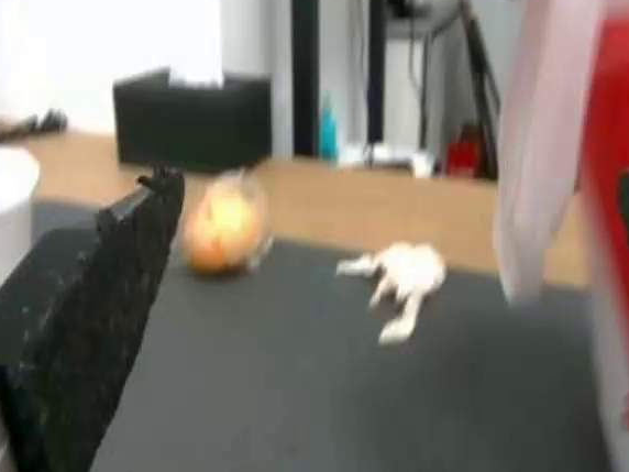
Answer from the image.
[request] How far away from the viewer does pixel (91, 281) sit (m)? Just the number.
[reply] 0.093
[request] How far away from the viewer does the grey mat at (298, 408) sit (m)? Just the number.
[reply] 0.399
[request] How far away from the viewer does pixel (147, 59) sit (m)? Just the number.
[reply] 0.920
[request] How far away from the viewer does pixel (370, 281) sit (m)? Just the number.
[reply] 0.537
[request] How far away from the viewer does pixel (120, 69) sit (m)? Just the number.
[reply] 0.945
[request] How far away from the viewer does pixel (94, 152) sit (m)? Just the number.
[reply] 0.891
